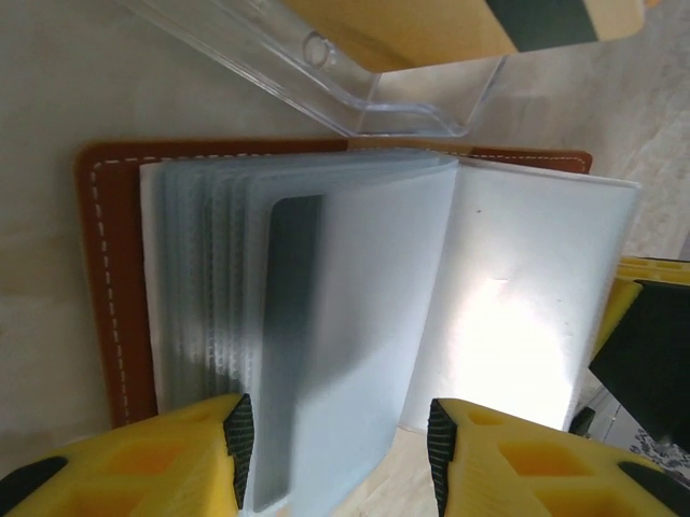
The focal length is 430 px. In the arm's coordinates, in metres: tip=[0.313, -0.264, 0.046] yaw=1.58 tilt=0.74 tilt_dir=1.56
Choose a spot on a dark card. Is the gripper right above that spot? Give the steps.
Dark card: pixel (289, 323)
Going straight down, the gripper lands at: (323, 401)
Offset right in the image ≈ -0.007 m
Offset up in the image ≈ 0.024 m
Image right, in the arm's axes = (cos(yaw), sin(yaw)) = (cos(1.58), sin(1.58)) = (-0.009, 1.000)
Image up, in the arm's axes = (-sin(yaw), cos(yaw)) = (-1.000, -0.009)
Move = offset right × image right + offset up × image up = -0.007 × (-0.009, 1.000) + 0.024 × (-1.000, -0.009) = (-0.024, -0.007) m
New position = tip + move = (0.313, -0.264) + (-0.024, -0.007) = (0.289, -0.271) m
Length of the move = √((-0.024)² + (-0.007)²) = 0.025 m
Lined up (within 0.02 m)? 0.025 ≥ 0.02, so no
